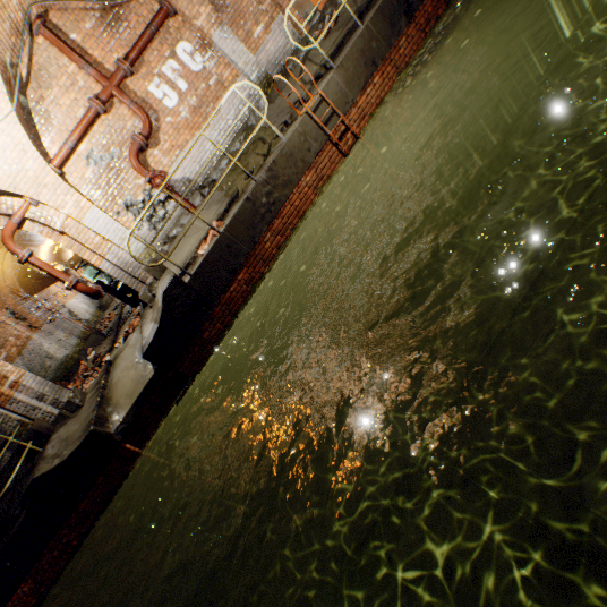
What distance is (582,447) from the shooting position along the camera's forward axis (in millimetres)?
5474

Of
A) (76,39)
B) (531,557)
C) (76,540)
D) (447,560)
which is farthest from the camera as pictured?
(76,39)

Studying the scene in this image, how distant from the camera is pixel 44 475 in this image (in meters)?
6.38

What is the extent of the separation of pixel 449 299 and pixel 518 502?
427cm

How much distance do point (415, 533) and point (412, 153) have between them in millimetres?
7889

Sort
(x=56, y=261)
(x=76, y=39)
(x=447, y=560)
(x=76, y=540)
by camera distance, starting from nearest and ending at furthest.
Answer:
(x=447, y=560) < (x=76, y=540) < (x=76, y=39) < (x=56, y=261)

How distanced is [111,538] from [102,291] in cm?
554

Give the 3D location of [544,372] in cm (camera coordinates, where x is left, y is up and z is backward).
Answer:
(-420, -122, -650)

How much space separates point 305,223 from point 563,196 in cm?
549

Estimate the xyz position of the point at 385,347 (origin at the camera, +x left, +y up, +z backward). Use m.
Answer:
(-1.94, -1.07, -8.71)

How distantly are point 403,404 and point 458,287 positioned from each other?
295cm

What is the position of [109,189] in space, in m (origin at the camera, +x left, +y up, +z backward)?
(4.40, 2.55, -8.15)

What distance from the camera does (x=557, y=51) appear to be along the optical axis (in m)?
9.89

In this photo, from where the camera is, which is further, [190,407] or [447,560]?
[190,407]

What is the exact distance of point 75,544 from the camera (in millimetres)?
6878

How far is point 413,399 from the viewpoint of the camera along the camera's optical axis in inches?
306

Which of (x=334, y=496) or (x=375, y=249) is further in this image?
(x=375, y=249)

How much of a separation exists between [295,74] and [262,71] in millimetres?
809

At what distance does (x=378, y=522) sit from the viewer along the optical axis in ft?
22.6

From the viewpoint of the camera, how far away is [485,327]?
760cm

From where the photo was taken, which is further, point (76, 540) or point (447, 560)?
point (76, 540)

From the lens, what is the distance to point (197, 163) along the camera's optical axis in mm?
8840

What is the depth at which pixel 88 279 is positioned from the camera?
27.1 meters
